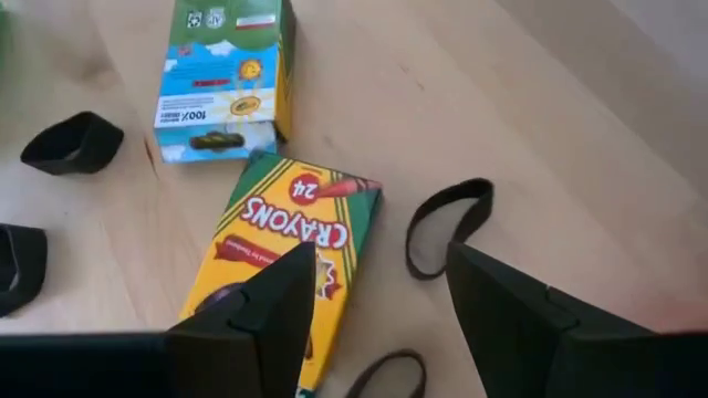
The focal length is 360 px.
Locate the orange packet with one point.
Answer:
(285, 253)

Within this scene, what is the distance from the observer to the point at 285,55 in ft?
0.710

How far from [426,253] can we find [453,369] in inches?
2.25

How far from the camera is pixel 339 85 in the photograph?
0.735 ft

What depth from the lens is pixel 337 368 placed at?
17.8cm

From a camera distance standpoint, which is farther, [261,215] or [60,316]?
[60,316]

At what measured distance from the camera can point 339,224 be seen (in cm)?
17.2

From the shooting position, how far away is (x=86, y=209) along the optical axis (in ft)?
0.736

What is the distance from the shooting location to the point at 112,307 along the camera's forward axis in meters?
0.203

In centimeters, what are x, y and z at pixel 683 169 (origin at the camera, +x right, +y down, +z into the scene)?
(16.8, -1.4, 18.1)

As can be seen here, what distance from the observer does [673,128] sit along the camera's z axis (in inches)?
7.39

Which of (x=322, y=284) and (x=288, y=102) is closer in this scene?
(x=322, y=284)

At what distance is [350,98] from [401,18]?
0.066m

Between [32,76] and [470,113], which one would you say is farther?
[32,76]

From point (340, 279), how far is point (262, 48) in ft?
0.453

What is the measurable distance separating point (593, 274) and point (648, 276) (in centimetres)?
2.5

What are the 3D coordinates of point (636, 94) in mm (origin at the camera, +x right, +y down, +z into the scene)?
(156, -56, 196)

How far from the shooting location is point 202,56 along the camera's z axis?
21.0 centimetres
